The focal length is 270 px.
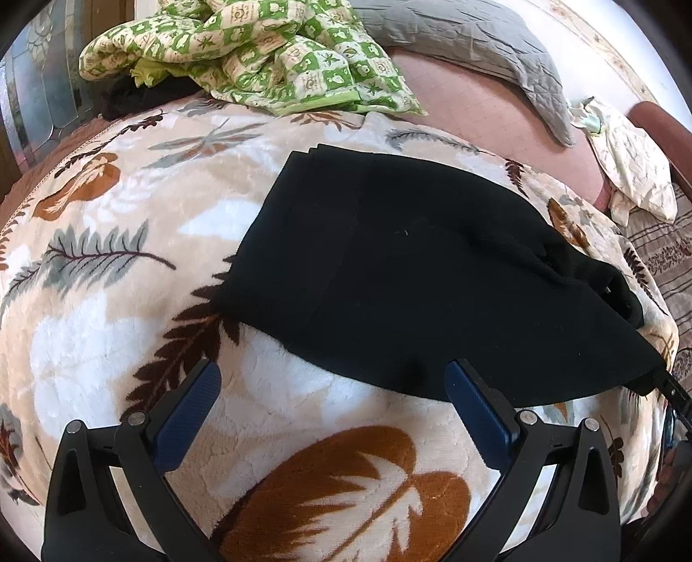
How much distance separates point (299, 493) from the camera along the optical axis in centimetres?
9.6

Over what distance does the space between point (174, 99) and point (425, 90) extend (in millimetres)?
488

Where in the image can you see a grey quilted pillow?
(467,39)

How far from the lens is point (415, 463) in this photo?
4.35 inches

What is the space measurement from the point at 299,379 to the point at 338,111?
0.388 meters

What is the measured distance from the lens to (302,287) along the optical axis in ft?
0.507

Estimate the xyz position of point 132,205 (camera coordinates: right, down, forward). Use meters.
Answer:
(-0.177, -0.069, 0.180)

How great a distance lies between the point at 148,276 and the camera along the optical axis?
142 mm

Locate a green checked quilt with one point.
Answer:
[259,56]

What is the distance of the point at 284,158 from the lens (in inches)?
9.74

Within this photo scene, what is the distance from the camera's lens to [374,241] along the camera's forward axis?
17.9 centimetres

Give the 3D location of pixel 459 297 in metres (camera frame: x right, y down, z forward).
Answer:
(0.084, 0.010, 0.163)

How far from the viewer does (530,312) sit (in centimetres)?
16.1

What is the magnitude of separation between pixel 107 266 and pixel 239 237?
0.106 metres

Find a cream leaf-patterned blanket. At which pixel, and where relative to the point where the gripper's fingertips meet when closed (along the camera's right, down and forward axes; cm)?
(108, 346), offset (-13.2, 0.3, -1.8)

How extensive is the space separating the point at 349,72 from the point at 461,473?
474 mm

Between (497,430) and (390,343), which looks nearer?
(497,430)

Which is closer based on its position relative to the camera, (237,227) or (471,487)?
(471,487)

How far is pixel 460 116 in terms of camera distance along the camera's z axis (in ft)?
1.369

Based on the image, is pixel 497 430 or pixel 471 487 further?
pixel 471 487
